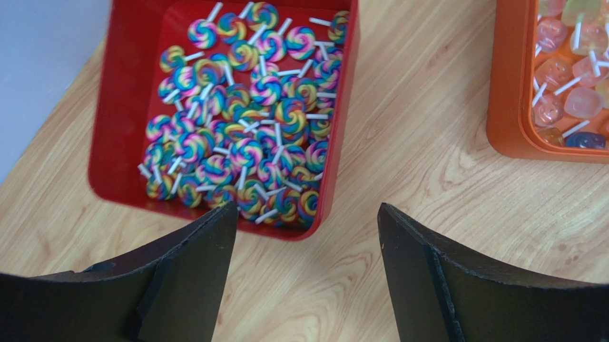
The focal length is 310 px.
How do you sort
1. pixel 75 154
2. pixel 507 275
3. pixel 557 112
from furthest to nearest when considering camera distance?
pixel 75 154 > pixel 557 112 > pixel 507 275

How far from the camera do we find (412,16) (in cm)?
24.7

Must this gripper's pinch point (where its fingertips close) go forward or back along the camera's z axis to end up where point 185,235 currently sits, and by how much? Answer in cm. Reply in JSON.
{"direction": "back", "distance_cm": 4.9}

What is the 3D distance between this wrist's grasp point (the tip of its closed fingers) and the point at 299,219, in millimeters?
96

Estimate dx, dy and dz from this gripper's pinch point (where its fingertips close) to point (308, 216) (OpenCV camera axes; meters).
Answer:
(0.001, 0.014, 0.090)

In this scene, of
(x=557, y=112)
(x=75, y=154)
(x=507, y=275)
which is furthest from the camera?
(x=75, y=154)

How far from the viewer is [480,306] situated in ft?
0.198

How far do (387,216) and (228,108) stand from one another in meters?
0.178

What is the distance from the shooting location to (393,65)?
0.822 feet

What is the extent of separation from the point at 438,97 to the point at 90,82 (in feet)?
1.076

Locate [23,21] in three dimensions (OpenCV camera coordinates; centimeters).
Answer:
(-22.8, -12.2, 24.5)

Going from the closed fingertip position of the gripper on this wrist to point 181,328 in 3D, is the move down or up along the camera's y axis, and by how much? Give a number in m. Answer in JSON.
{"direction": "down", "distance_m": 0.024}

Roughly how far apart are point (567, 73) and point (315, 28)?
0.623 ft

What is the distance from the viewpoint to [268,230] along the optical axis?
0.739 feet

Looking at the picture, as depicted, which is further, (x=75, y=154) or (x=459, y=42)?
(x=75, y=154)

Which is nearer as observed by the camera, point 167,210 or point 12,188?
point 167,210

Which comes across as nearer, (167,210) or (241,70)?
(167,210)

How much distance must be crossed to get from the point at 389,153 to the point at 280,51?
12.5 cm

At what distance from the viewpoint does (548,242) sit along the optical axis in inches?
9.02

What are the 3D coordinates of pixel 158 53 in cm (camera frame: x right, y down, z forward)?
(-13.8, -11.1, 28.2)

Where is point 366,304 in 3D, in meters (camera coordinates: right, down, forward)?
(0.047, 0.108, 0.254)

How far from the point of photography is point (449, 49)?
9.54 inches

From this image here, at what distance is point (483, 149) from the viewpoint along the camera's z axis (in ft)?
0.780

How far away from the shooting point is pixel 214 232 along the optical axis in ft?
0.367

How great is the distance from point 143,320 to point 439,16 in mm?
275

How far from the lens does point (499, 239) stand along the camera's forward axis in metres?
0.235

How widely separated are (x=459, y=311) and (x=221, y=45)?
10.77 inches
